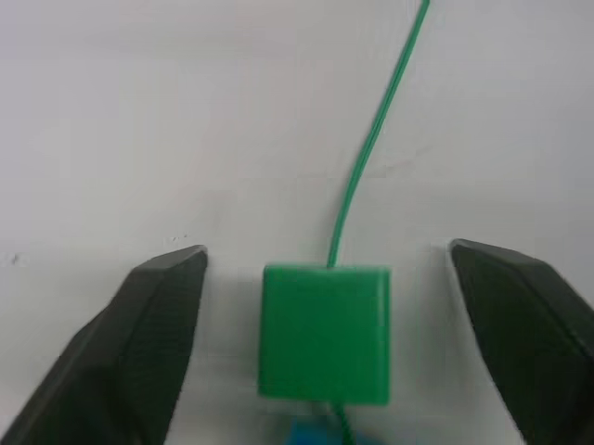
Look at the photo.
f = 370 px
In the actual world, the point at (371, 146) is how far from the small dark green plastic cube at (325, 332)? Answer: About 6.5 cm apart.
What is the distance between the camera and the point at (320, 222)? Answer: I'd say 11.7 cm.
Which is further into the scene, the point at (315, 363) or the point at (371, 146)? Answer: The point at (371, 146), by depth.
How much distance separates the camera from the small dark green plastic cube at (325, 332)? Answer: The small dark green plastic cube at (325, 332) sits about 7.6 cm away.
